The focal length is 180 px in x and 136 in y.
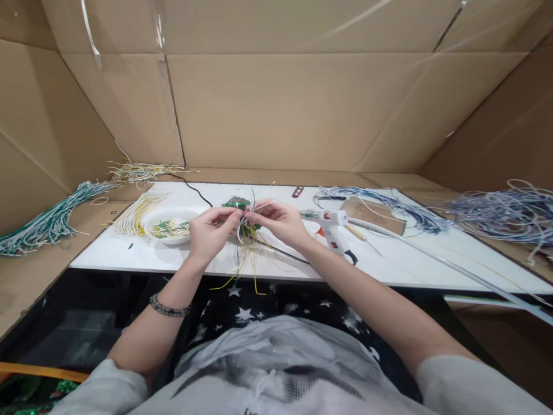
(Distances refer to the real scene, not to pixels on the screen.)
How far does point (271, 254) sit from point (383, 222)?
0.311 m

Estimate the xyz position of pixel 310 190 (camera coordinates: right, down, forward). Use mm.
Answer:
(105, -76, 647)

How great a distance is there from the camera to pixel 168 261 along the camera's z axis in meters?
0.300

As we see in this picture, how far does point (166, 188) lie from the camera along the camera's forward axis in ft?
1.720

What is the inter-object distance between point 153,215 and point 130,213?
63 millimetres

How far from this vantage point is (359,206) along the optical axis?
0.564 m

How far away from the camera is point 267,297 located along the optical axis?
422 mm

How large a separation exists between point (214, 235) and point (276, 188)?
1.320 ft

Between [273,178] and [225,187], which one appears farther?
[273,178]

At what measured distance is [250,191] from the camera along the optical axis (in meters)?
0.589

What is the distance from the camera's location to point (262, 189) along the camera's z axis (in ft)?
2.028

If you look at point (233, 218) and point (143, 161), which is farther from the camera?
point (143, 161)

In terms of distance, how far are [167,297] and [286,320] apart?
282 millimetres

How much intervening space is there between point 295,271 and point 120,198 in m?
0.514

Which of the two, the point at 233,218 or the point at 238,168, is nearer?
the point at 233,218

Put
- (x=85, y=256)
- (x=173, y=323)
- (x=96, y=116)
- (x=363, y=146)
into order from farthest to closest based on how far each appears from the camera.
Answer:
(x=363, y=146) > (x=96, y=116) > (x=85, y=256) > (x=173, y=323)

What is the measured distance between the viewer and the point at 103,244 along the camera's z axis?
0.293 m

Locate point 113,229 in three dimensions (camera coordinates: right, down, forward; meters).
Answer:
(-0.349, 0.067, 0.320)

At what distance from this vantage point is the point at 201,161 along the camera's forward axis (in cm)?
70.9

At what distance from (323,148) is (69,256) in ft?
2.880

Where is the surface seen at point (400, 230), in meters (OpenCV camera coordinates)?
(0.272, 0.070, 0.508)

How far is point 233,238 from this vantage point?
0.381 metres

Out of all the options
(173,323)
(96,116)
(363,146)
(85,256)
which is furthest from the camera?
(363,146)
